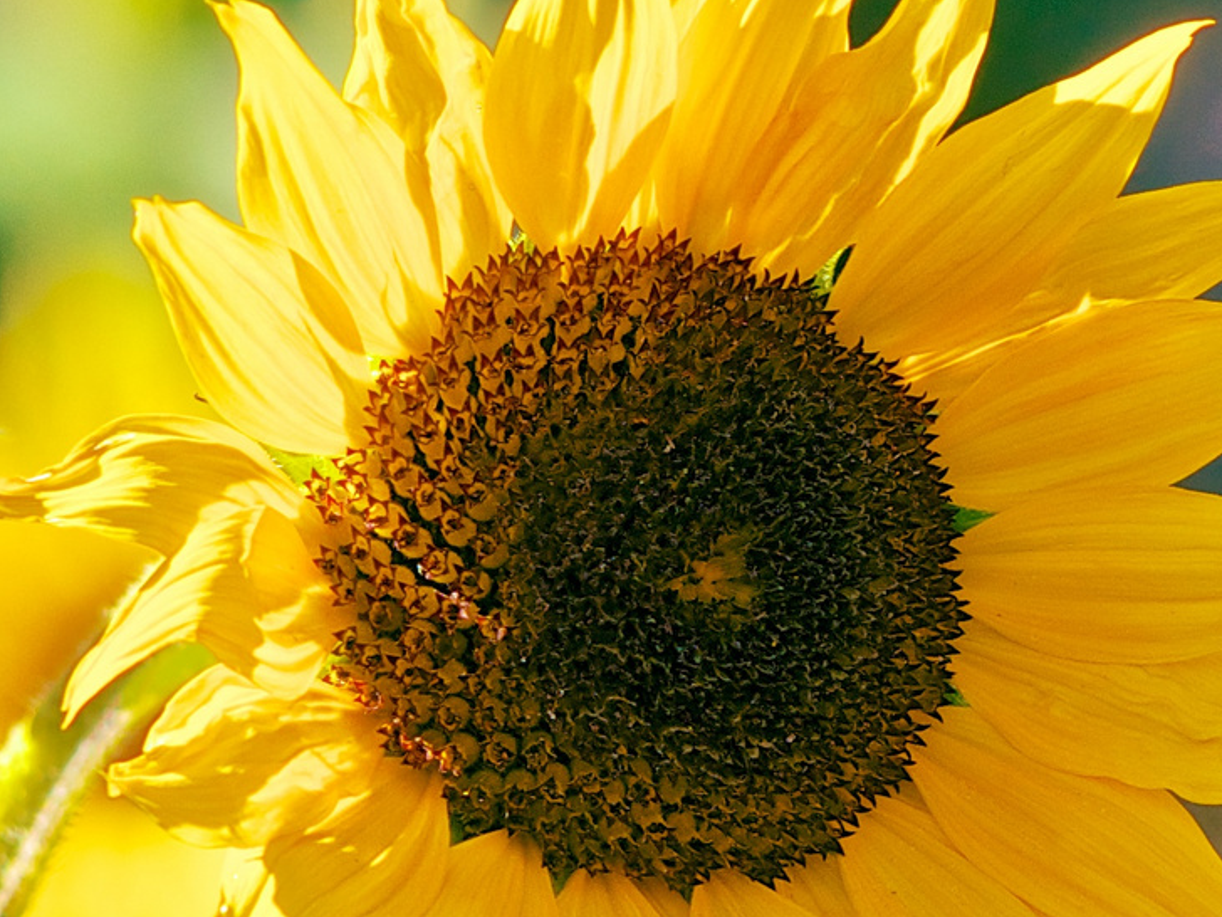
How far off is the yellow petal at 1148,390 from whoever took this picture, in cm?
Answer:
30.5
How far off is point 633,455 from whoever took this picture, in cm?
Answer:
29.7
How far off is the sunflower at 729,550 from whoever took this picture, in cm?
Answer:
30.3
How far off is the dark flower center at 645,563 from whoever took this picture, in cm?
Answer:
29.6
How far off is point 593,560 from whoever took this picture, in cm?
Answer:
29.4
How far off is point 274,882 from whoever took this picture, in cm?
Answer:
27.4
